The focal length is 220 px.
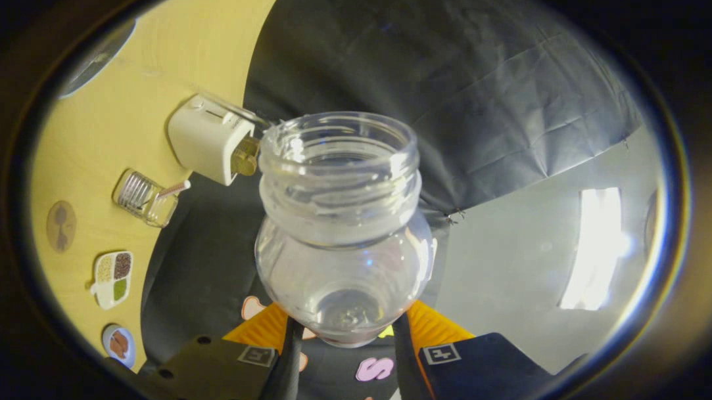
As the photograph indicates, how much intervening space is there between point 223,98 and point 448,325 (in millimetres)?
682

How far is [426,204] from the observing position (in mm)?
1361

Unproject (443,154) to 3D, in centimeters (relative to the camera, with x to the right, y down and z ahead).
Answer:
(42.6, -25.7, 97.4)

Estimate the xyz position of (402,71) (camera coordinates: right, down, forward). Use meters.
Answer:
(0.166, -0.532, 0.630)

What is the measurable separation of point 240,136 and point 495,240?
1.57 metres

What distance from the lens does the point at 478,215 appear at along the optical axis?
141.8 centimetres

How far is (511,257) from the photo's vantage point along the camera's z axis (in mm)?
1136

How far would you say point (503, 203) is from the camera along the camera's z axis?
51.51 inches

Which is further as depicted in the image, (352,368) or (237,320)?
(352,368)

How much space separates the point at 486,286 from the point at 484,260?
0.686 feet

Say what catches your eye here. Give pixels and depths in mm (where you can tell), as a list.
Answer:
- clear bottle (343, 228)
- glass cup (146, 197)
- white box (208, 138): 323 mm

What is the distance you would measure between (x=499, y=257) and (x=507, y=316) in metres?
0.49

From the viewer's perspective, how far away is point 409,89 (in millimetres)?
698

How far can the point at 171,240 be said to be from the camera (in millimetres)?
520

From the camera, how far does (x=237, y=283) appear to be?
595 millimetres

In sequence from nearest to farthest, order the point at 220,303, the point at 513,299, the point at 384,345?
the point at 220,303 < the point at 384,345 < the point at 513,299

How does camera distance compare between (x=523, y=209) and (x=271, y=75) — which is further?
(x=523, y=209)

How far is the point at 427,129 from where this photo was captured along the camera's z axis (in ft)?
2.82
